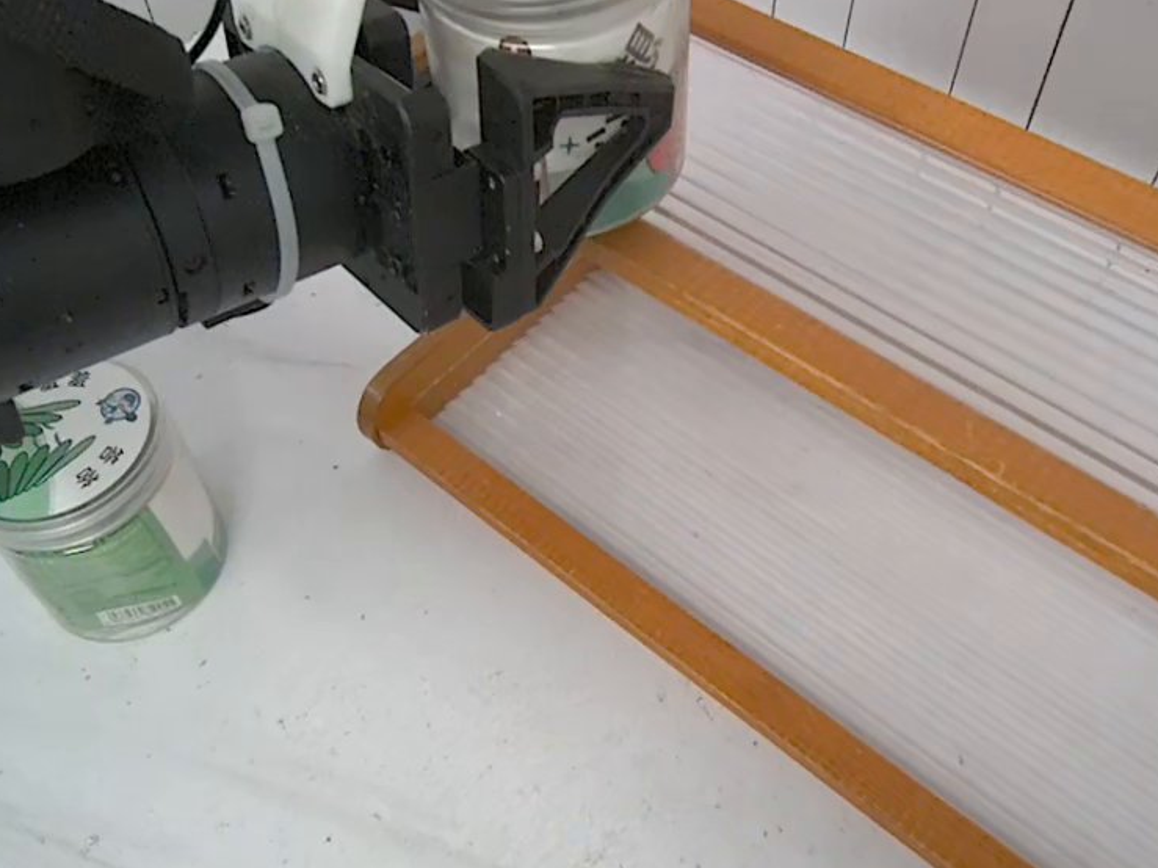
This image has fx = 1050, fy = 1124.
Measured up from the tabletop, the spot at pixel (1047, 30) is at 0.06 metres.
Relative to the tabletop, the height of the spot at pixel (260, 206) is 0.24 metres.
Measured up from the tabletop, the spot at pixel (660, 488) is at 0.00 metres.
